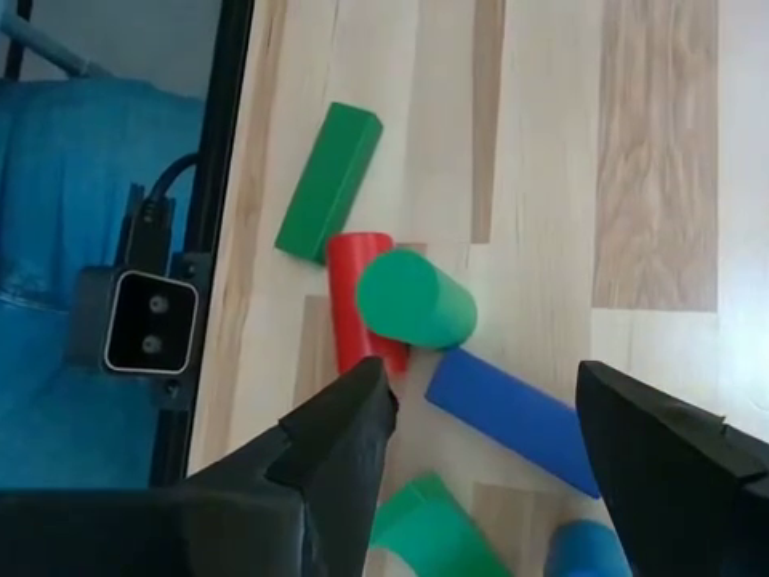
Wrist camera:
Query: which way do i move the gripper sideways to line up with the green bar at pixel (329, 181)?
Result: left
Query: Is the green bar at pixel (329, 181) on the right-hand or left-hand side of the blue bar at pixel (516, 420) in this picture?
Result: left
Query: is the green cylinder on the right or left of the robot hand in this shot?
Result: left
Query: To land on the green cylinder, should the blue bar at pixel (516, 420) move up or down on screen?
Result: up
